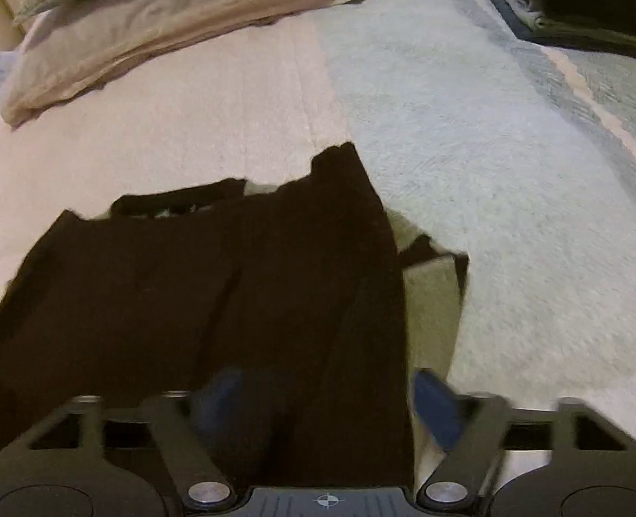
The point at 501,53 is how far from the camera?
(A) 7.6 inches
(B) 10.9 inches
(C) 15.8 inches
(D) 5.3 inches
C
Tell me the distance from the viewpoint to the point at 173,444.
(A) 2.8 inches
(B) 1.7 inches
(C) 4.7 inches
A
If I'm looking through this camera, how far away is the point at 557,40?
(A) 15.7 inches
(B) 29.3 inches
A
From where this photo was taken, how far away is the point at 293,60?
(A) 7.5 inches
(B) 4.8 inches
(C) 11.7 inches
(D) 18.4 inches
D
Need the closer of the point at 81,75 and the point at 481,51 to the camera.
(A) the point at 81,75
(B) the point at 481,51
B
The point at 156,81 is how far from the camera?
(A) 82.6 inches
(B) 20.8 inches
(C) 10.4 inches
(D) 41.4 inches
B
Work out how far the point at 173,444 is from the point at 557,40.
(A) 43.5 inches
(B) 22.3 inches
B
